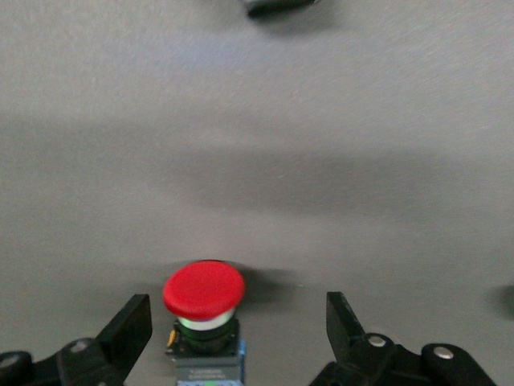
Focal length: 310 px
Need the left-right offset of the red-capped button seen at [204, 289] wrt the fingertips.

0.016 metres to the left, more or less.

